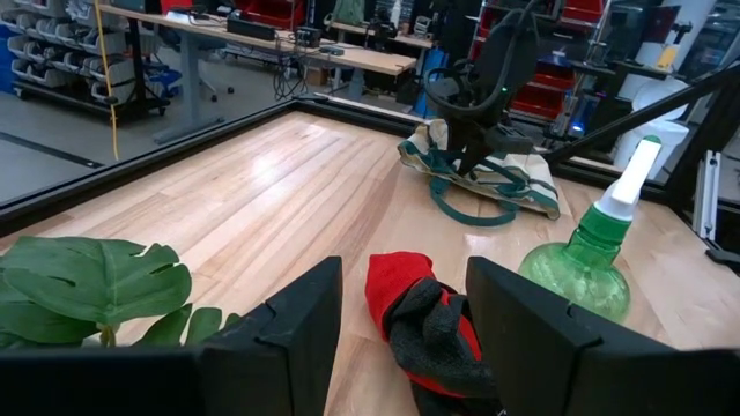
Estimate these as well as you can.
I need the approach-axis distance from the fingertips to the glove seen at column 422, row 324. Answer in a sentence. Projected onto the approach axis, the distance from the fingertips to the glove seen at column 422, row 324 comes to 105 mm.
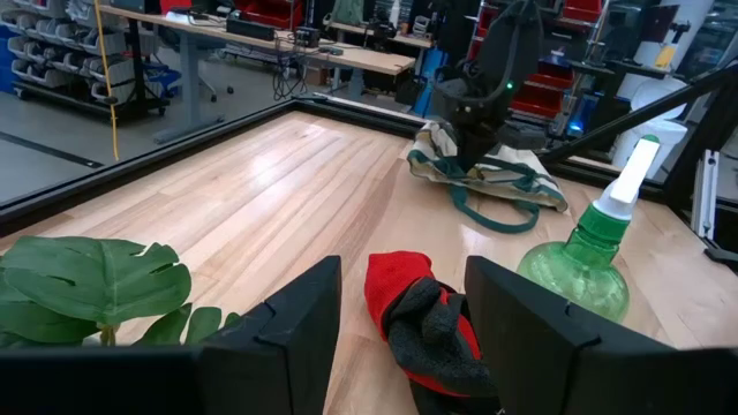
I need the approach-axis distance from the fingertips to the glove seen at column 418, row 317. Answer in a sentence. Projected onto the approach axis, the distance from the fingertips to the glove seen at column 418, row 317 comes to 110 mm.
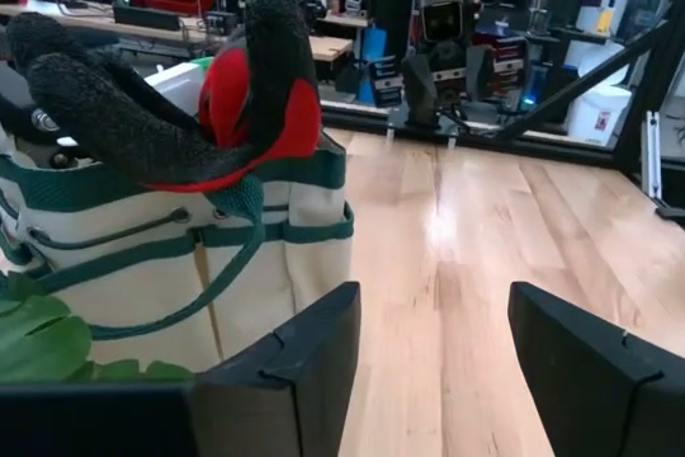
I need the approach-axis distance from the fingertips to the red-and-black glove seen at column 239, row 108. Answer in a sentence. Projected onto the approach axis, the distance from the fingertips to the red-and-black glove seen at column 239, row 108 comes to 104 mm.
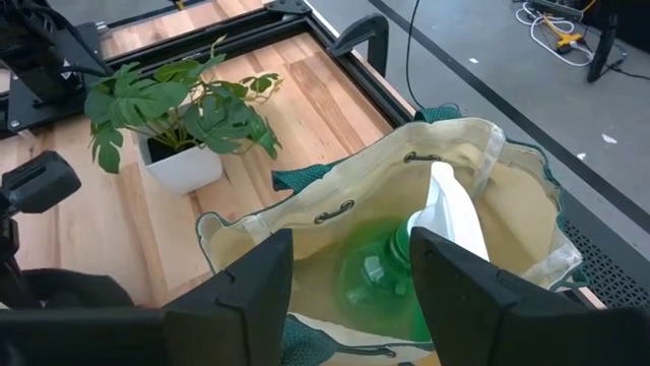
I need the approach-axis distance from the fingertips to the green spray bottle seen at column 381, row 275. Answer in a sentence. Projected onto the approach axis, the distance from the fingertips to the green spray bottle seen at column 381, row 275 comes to 98 mm.
